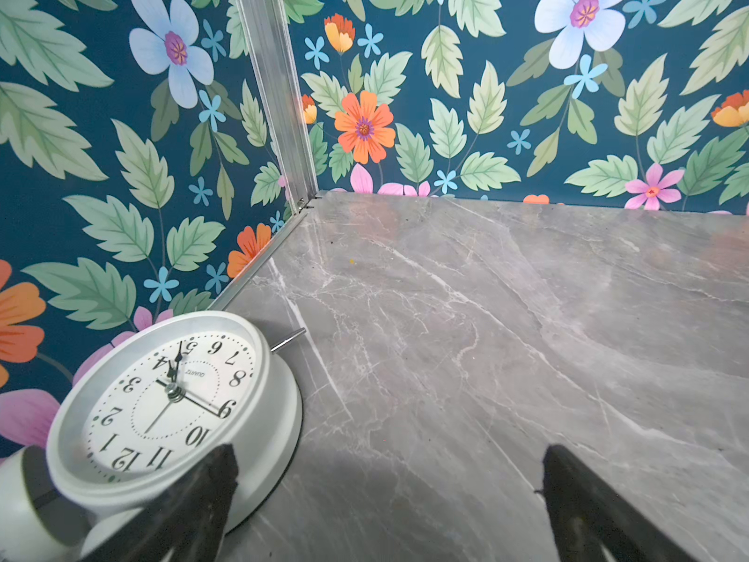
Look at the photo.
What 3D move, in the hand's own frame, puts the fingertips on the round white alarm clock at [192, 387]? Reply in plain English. Shift 105 millimetres to the left, 34 millimetres down and 67 millimetres forward.
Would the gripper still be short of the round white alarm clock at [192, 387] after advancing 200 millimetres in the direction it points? no
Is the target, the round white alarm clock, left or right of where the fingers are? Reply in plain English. The round white alarm clock? left.
